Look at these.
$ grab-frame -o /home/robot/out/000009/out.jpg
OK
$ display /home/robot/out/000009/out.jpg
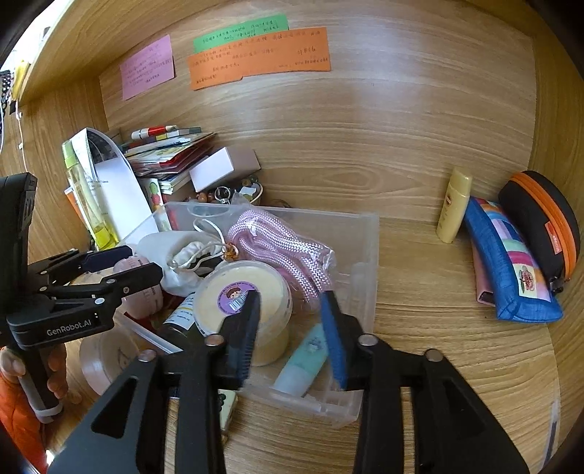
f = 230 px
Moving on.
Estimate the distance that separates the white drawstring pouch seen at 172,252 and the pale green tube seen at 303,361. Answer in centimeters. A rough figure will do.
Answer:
14 cm
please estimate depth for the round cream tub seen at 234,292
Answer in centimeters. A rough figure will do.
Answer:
15 cm
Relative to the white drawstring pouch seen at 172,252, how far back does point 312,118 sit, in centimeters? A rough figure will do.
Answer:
8 cm
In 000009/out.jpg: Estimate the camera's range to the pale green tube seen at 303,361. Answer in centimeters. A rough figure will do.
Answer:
15 cm
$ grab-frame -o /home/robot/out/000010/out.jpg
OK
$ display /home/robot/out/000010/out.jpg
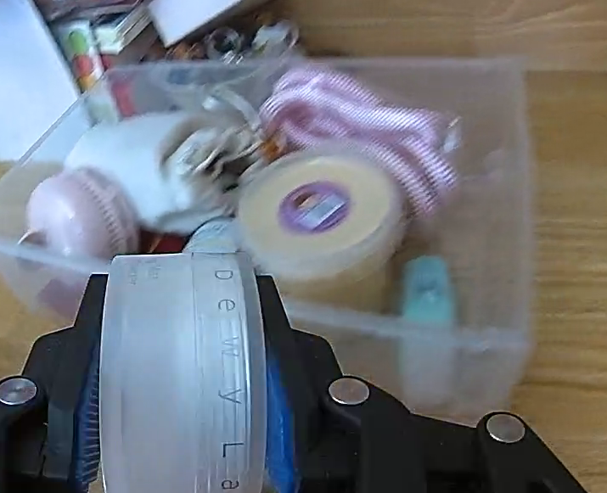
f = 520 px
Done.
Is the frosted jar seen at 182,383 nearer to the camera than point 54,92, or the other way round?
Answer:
the frosted jar seen at 182,383
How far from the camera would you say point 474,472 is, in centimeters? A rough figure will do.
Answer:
8 cm
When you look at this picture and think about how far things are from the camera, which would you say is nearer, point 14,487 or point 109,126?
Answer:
point 14,487
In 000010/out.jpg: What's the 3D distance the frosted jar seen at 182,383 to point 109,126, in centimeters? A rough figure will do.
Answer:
21 cm
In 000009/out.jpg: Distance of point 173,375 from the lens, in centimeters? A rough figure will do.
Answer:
6 cm
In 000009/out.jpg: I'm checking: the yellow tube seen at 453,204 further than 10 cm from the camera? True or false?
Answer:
true
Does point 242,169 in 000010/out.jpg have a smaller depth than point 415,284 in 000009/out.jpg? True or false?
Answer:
false
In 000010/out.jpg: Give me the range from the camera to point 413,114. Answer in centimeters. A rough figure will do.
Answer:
23 cm
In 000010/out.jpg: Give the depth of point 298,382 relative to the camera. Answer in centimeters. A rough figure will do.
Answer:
9 cm
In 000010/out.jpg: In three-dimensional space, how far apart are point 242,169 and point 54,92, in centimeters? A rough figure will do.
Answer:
18 cm
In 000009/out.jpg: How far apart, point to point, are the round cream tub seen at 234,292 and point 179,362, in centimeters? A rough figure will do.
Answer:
8 cm
